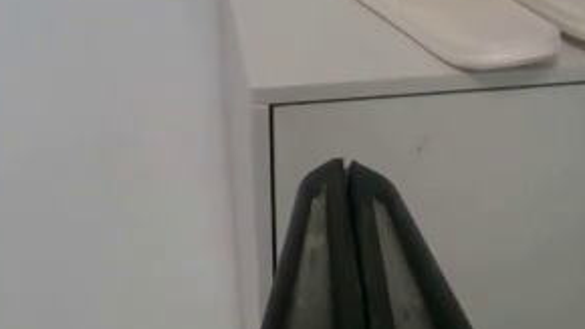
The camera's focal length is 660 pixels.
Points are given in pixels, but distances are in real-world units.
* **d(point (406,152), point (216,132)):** 0.257 m
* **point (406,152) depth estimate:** 0.280 m
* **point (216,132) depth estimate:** 0.514 m
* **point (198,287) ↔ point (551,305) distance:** 0.328 m
